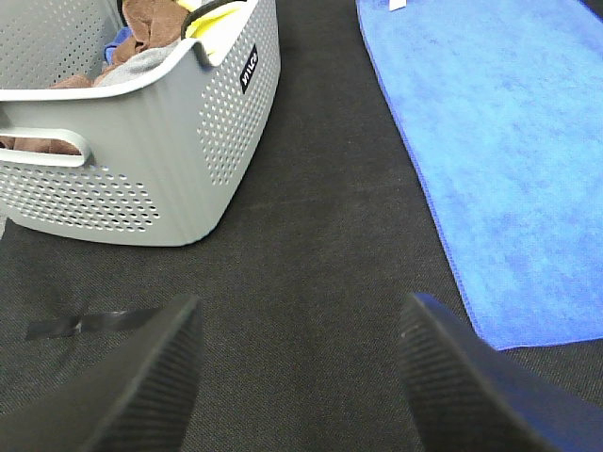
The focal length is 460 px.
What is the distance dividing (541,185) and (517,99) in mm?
138

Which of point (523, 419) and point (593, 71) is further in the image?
point (593, 71)

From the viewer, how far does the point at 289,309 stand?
40.1cm

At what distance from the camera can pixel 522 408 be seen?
0.230 ft

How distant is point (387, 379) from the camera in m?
0.36

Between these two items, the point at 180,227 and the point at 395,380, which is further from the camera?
the point at 180,227

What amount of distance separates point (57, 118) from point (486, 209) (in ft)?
1.23

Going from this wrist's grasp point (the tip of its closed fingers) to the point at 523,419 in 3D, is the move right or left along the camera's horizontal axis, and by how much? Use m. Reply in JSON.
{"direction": "right", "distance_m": 0.032}

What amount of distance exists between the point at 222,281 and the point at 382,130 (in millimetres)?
256

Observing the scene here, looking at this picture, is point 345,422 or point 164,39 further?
point 164,39

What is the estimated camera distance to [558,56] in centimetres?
59.8

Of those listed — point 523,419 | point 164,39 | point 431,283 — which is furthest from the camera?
point 164,39

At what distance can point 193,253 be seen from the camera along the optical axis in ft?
1.47

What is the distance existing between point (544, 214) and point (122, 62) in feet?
1.61

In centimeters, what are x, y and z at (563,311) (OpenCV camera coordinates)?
(21.3, 8.6, 37.9)

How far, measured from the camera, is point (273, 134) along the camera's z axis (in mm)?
551

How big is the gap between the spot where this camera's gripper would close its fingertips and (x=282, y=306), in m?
0.29

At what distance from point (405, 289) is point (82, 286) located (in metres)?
0.29

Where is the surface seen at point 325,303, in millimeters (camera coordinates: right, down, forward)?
(22, 85, 402)

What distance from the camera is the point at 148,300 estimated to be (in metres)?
0.42

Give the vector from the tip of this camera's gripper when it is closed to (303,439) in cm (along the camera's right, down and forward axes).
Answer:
(0.3, 13.5, 21.3)

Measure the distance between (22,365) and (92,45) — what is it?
39.4 centimetres

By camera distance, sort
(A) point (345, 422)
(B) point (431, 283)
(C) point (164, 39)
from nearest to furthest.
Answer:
(A) point (345, 422) < (B) point (431, 283) < (C) point (164, 39)

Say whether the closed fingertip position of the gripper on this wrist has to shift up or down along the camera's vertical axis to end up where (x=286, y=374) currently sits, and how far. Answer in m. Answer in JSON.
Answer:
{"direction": "down", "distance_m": 0.100}

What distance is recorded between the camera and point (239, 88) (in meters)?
0.45

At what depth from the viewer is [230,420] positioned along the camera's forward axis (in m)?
0.35

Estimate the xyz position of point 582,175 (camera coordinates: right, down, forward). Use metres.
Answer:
(0.282, -0.030, 0.468)
